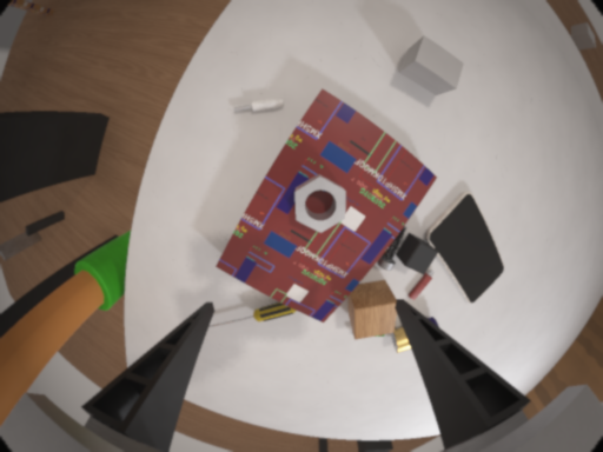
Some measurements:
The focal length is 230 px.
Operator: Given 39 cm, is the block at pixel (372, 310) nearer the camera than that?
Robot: Yep.
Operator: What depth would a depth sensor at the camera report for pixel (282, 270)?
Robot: About 21.5 cm.
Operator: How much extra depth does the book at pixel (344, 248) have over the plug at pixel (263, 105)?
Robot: About 2.8 cm.
